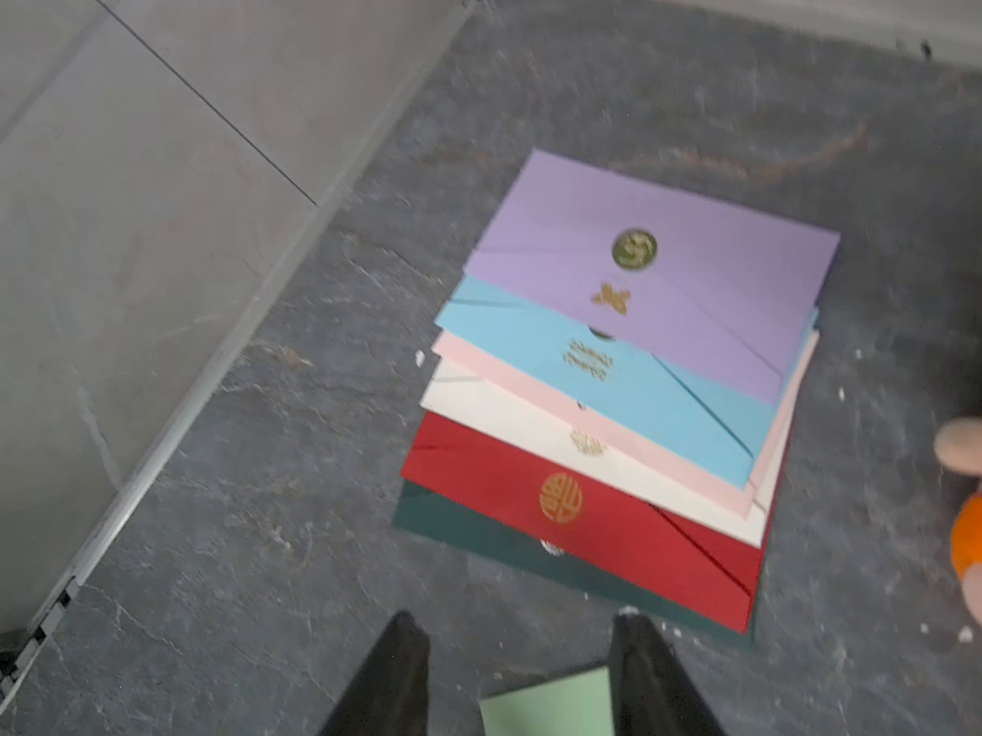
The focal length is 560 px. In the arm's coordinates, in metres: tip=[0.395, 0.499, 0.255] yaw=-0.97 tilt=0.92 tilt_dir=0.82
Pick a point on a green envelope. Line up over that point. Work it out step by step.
Green envelope: pixel (431, 516)
Going straight down, the gripper lands at: (648, 609)
Gap right in the picture ≈ -0.131 m
Gap up in the picture ≈ 0.046 m
Picture right, in the arm's axes = (cos(yaw), sin(yaw)) = (cos(-0.97), sin(-0.97)) = (0.565, -0.825)
Picture up, in the arm's axes = (-sin(yaw), cos(yaw)) = (0.825, 0.565)
Move = gap right · picture right + gap up · picture up = -0.131 · (0.565, -0.825) + 0.046 · (0.825, 0.565) = (-0.036, 0.134) m
New position = tip + move = (0.395, 0.499) + (-0.036, 0.134) = (0.359, 0.633) m
Distance to move = √((-0.036)² + 0.134²) = 0.139 m
Lined up already (within 0.02 m)? 0.139 ≥ 0.02, so no
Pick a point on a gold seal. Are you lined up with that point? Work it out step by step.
Gold seal: pixel (558, 492)
Going straight down, the gripper lands at: (648, 609)
Gap right in the picture ≈ -0.048 m
Gap up in the picture ≈ 0.057 m
Picture right, in the arm's axes = (cos(yaw), sin(yaw)) = (cos(-0.97), sin(-0.97)) = (0.565, -0.825)
Picture up, in the arm's axes = (-sin(yaw), cos(yaw)) = (0.825, 0.565)
Move = gap right · picture right + gap up · picture up = -0.048 · (0.565, -0.825) + 0.057 · (0.825, 0.565) = (0.020, 0.072) m
New position = tip + move = (0.395, 0.499) + (0.020, 0.072) = (0.415, 0.571) m
Distance to move = √(0.020² + 0.072²) = 0.075 m
Lined up (within 0.02 m)? 0.075 ≥ 0.02, so no
